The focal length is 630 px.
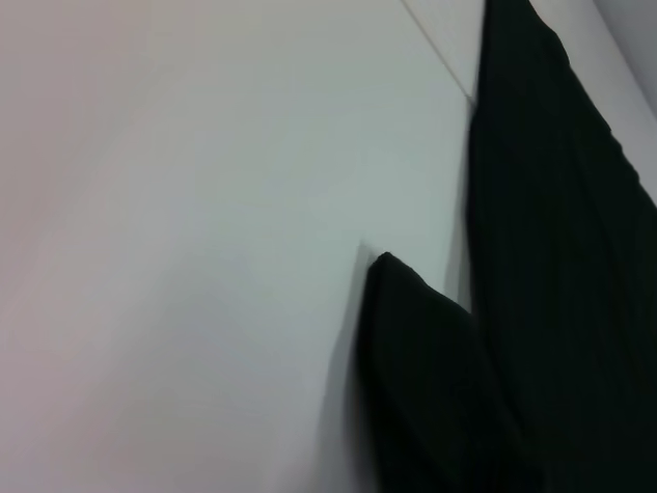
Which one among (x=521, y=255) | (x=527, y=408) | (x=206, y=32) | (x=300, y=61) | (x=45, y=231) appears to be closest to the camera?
(x=45, y=231)

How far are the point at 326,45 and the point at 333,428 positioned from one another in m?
0.17

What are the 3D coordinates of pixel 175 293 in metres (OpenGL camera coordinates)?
(-0.041, -0.013, -0.169)

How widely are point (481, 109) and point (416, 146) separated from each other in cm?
9.5

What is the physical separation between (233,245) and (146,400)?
0.06 meters

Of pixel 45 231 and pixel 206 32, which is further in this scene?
pixel 206 32

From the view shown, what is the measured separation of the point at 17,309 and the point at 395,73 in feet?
0.77

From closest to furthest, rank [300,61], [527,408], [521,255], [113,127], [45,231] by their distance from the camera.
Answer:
[45,231]
[113,127]
[300,61]
[527,408]
[521,255]

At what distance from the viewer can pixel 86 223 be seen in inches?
6.12

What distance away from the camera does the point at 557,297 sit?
15.02 inches

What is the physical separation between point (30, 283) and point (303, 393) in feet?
0.29

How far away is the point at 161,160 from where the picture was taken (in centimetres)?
18.1

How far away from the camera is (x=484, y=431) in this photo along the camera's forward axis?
0.830 feet

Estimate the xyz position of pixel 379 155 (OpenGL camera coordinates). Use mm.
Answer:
(23, 41, -282)

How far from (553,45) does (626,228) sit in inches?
6.69

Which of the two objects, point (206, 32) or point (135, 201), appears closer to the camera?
point (135, 201)

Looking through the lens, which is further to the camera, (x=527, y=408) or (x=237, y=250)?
(x=527, y=408)

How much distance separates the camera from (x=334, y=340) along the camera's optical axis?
0.706 feet

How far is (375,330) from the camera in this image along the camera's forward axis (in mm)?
227

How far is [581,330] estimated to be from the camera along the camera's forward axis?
0.40 metres

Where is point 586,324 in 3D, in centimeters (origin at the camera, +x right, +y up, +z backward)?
(16.4, -5.0, -40.7)

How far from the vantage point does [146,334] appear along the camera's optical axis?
15.9 centimetres

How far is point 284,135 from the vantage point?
23.2cm
